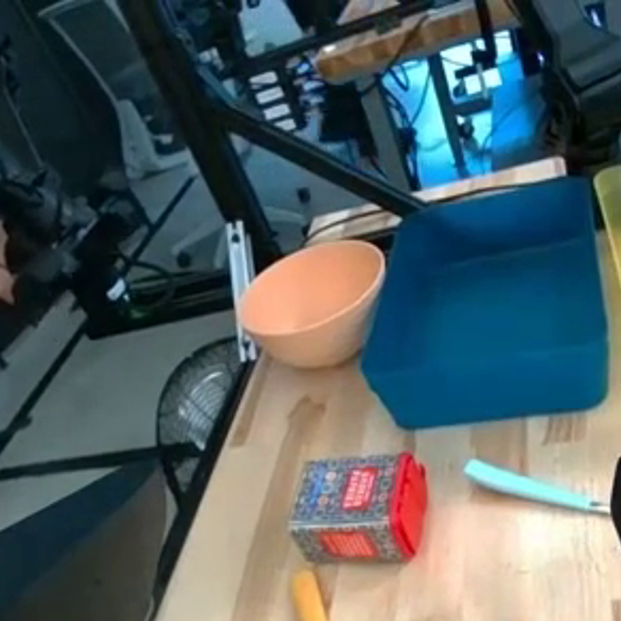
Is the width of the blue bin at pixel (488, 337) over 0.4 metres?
Nope
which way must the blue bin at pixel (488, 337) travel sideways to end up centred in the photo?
Left
